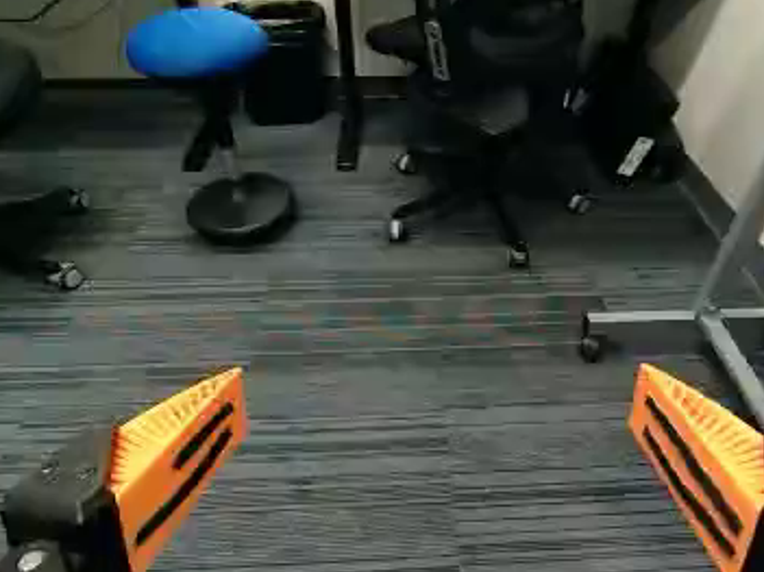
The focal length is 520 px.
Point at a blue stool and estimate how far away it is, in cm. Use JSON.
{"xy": [186, 46], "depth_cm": 115.9}
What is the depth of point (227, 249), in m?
1.54
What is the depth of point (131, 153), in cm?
195.3
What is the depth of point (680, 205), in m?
1.72
